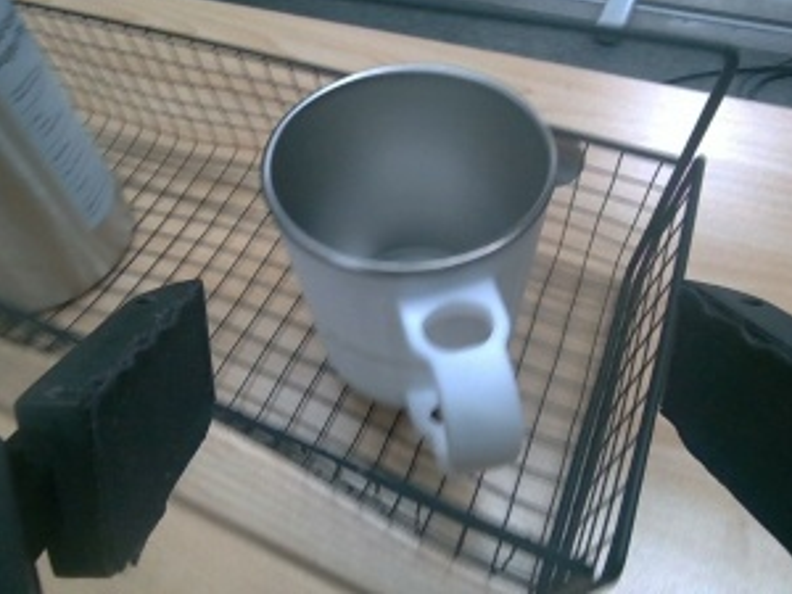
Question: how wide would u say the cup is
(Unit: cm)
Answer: 7.1

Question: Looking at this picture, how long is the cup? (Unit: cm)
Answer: 12.1

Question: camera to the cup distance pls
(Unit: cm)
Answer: 22.5

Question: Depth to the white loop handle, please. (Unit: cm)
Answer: 13.9

